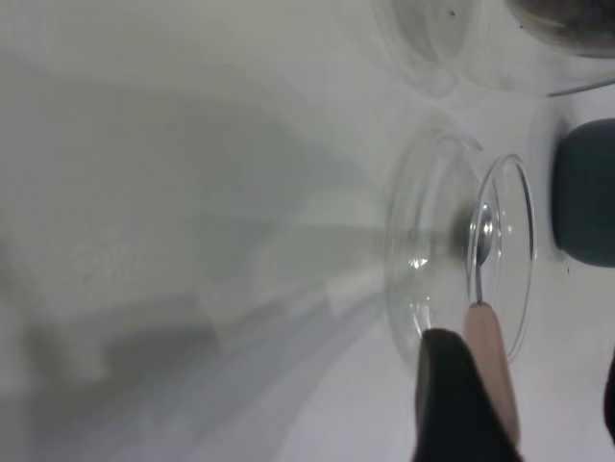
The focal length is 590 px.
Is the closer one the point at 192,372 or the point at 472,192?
the point at 192,372

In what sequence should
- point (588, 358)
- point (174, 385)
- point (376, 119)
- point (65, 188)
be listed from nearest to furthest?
1. point (65, 188)
2. point (174, 385)
3. point (376, 119)
4. point (588, 358)

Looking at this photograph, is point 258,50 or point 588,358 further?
point 588,358

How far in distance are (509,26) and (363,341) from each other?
18.6 cm

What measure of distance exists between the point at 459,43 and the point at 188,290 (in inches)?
6.44

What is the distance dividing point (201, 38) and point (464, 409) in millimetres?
84

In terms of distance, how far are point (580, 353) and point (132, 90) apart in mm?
462

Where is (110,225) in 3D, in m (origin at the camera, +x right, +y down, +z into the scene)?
(-0.035, -0.002, 0.100)

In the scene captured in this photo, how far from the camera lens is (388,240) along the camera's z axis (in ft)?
0.611

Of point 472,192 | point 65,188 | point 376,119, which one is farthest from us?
point 472,192

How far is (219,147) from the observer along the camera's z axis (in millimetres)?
122

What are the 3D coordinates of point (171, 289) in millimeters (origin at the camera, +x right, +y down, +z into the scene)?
(-27, 10, 112)

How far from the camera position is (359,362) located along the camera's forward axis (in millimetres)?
175

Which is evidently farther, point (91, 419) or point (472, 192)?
point (472, 192)

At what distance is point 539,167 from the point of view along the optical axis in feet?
1.115

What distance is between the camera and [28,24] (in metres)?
0.088

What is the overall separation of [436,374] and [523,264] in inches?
9.35

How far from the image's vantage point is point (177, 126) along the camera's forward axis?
0.368 feet

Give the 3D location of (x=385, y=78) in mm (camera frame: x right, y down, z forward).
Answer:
(22, -49, 181)

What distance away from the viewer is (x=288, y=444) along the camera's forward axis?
0.480ft

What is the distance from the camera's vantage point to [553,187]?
368mm

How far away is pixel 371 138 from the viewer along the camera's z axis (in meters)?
0.175

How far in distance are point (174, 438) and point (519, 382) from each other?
255mm
